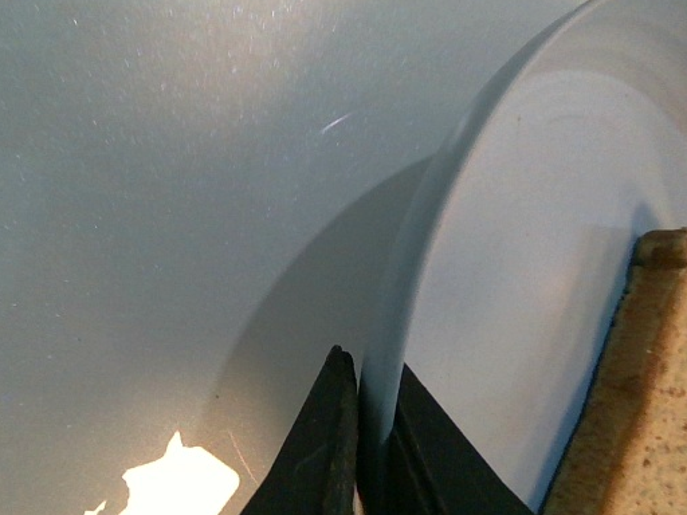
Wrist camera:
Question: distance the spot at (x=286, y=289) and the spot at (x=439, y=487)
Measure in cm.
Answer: Around 7.7 centimeters, point to point.

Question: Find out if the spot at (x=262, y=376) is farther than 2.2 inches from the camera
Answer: yep

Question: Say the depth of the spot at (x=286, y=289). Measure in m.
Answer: About 0.137 meters from the camera.

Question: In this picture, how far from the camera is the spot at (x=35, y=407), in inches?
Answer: The camera is 4.5 inches from the spot at (x=35, y=407).

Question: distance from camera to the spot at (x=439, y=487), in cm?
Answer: Its depth is about 6.8 centimeters.

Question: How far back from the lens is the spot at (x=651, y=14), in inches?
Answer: Around 5.3 inches.

